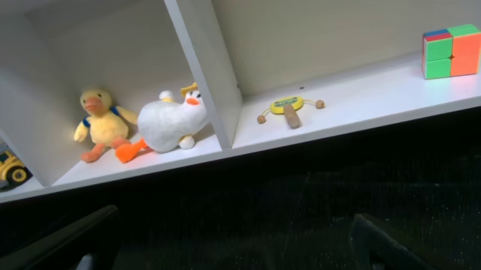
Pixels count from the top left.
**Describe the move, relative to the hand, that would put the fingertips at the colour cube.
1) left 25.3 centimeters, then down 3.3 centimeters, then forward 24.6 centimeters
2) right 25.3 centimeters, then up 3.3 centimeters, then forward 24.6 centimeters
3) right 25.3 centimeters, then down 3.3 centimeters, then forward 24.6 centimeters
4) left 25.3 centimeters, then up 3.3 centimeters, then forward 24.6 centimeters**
2)

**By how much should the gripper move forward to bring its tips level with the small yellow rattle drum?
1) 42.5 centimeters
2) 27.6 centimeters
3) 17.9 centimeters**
2)

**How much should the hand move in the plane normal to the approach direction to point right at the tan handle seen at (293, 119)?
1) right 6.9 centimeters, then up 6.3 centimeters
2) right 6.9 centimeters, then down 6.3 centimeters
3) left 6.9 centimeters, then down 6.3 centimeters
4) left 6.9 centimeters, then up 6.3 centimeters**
2)

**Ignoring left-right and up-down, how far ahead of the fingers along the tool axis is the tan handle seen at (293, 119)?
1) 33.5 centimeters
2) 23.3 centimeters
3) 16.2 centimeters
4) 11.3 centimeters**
2)

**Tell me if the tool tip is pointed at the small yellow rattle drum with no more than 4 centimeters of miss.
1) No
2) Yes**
1)

